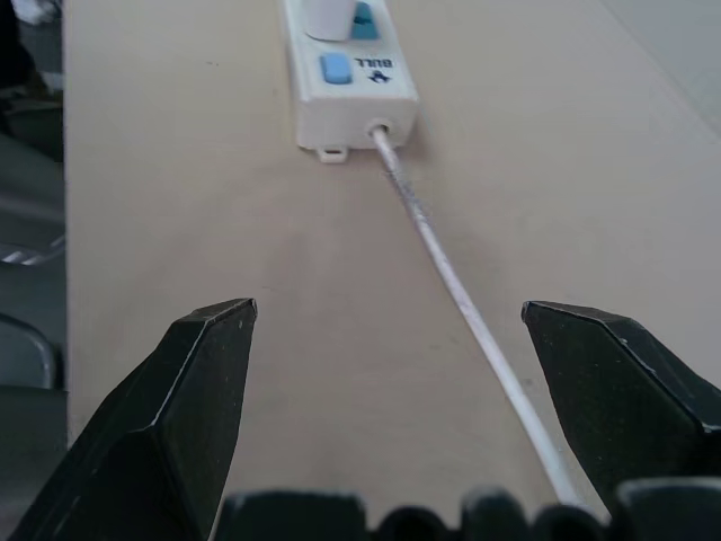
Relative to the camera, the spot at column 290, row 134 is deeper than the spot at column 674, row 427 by 187 millimetres.
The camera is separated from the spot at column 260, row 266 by 204 millimetres.
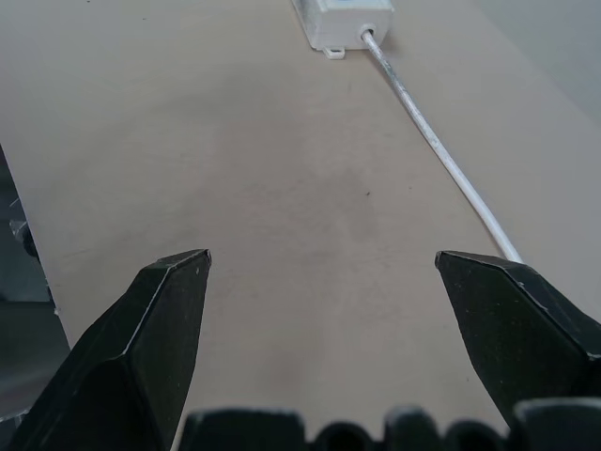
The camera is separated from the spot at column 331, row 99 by 276 millimetres.
